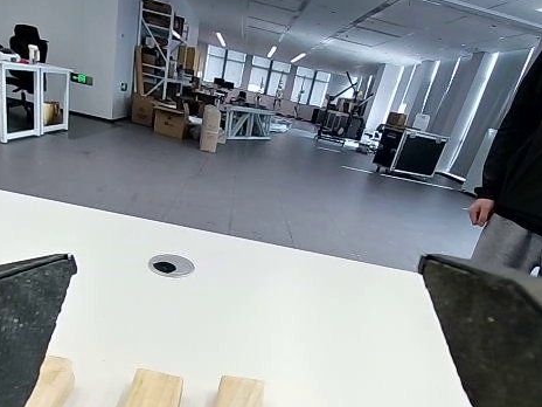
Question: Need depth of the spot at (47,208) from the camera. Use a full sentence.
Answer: Measured from the camera, the spot at (47,208) is 0.509 m away.

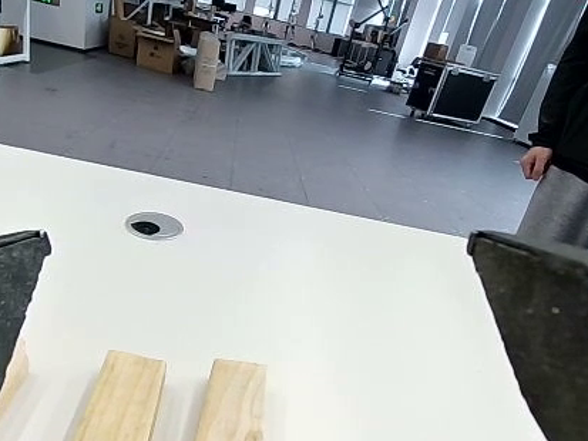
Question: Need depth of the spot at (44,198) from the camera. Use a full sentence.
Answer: Measured from the camera, the spot at (44,198) is 0.426 m away.

